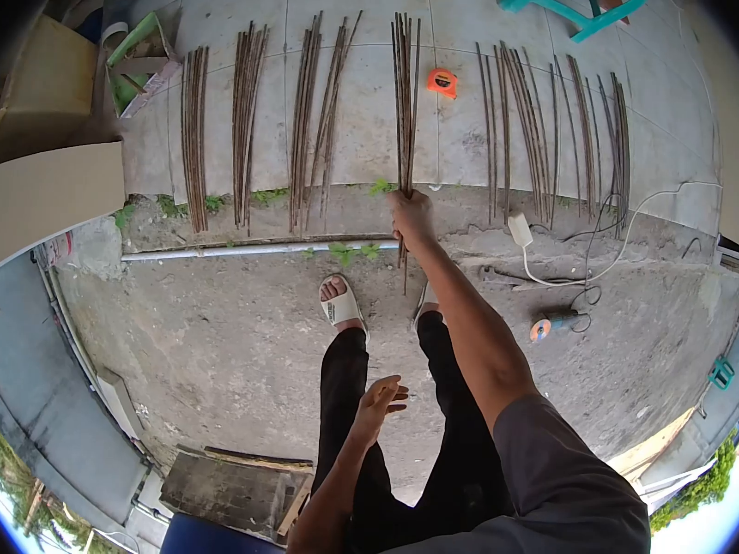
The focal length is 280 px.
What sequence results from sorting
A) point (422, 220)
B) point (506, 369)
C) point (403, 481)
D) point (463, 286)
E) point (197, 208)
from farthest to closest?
point (403, 481) > point (197, 208) > point (422, 220) > point (463, 286) > point (506, 369)

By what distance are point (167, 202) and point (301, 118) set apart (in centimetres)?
50.9

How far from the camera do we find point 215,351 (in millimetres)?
1015

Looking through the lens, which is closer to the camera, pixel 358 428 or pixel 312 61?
pixel 358 428

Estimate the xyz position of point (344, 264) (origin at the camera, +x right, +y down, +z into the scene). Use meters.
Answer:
(-0.076, -0.038, 0.878)

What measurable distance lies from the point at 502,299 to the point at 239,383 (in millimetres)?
1120

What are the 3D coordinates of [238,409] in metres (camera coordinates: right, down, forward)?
(-0.630, 0.627, 1.145)

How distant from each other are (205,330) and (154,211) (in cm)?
50.4

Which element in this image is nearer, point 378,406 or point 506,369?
point 506,369

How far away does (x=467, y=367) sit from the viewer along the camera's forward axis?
1.215 feet

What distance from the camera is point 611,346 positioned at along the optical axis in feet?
3.270

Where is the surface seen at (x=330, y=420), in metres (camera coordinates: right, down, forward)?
(-0.091, 0.329, 0.587)

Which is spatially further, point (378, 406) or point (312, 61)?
point (312, 61)

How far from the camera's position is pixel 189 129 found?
63.0 cm

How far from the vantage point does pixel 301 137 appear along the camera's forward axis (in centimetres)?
66.7

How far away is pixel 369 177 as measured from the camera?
714mm

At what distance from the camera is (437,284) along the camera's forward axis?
1.387 ft

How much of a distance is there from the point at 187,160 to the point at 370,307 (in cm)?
75.7

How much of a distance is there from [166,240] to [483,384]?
3.330 feet

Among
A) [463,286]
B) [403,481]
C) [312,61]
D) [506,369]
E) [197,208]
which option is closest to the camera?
[506,369]

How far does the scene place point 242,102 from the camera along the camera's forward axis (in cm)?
61.3

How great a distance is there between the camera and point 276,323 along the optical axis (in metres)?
0.964

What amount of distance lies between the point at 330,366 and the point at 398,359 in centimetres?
36.0
